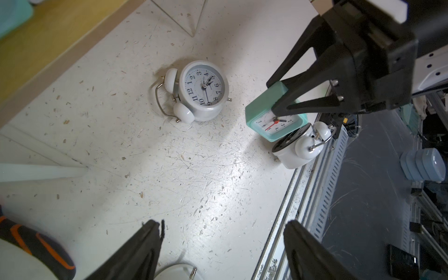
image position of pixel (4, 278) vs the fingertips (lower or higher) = lower
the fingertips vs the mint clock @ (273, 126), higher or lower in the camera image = lower
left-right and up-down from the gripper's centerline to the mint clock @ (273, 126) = 66 mm to the right / 9 mm up
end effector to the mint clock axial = 128 mm
